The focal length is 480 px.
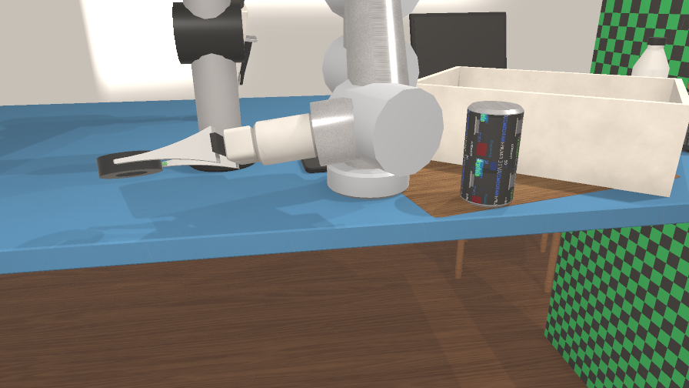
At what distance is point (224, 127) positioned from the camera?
737 mm

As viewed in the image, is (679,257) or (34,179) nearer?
(34,179)

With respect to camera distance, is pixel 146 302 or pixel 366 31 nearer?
pixel 366 31

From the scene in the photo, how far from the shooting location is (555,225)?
0.60m

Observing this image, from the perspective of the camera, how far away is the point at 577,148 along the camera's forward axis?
2.195 ft

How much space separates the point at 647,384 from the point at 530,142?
101.1cm

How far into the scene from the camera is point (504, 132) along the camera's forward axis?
1.847 ft

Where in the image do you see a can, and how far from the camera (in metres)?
(490,152), 0.573 metres

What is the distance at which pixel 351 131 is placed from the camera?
473 mm

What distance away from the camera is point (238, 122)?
2.481ft

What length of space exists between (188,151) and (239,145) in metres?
0.05

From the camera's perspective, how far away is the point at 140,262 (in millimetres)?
534

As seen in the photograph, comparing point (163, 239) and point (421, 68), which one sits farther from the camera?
point (421, 68)

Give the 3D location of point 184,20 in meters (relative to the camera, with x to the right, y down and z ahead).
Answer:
(-0.222, -0.240, 0.667)

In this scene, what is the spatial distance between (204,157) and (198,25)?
0.30m

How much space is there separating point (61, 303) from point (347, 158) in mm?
2009

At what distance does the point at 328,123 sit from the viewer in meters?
0.47

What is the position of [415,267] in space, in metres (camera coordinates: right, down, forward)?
(0.337, 0.348, 2.289)
